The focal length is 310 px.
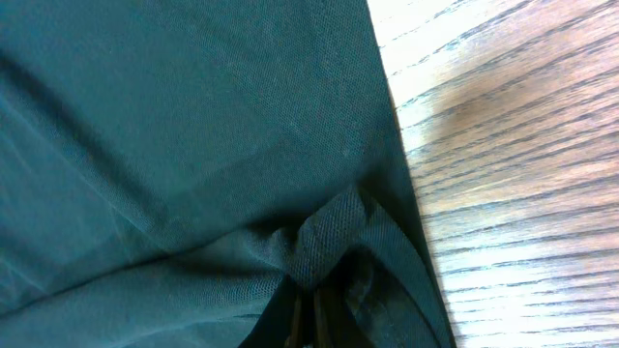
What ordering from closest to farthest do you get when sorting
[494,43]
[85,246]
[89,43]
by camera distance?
[494,43] < [89,43] < [85,246]

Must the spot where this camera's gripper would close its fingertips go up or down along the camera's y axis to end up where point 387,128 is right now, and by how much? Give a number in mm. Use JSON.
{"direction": "up", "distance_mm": 53}

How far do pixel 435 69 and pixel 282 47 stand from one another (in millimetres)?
60

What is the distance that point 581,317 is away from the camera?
0.397 ft

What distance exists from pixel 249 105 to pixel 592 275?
15.1 centimetres

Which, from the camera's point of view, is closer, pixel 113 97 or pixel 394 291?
pixel 394 291

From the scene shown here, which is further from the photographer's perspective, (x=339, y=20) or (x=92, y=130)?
(x=92, y=130)

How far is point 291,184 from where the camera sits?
0.479ft

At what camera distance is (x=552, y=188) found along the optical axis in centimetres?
11.2

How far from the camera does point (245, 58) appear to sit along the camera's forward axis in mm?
136

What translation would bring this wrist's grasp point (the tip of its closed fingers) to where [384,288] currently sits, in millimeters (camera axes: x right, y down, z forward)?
(34, 16, 42)

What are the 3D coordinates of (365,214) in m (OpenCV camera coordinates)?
(0.023, 0.016, 0.124)

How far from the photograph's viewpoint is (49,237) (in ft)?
0.696

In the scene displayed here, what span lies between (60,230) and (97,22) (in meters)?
0.139

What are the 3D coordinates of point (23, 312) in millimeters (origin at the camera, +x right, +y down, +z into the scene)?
(-217, 108, 239)

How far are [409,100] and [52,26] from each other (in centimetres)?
18.3

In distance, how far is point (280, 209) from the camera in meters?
0.151

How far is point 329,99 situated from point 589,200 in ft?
0.331

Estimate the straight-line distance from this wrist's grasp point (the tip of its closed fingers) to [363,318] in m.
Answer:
0.061

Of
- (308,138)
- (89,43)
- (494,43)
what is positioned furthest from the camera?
(89,43)

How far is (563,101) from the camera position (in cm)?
10.4

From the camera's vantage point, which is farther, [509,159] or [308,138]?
[308,138]

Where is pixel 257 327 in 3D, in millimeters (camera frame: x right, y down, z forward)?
(-10, 30, 61)

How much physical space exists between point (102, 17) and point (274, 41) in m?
0.092

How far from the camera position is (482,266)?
0.128 m

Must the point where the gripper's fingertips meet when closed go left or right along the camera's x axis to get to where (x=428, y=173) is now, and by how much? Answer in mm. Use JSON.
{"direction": "right", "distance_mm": 49}

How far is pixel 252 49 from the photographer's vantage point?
13.3cm
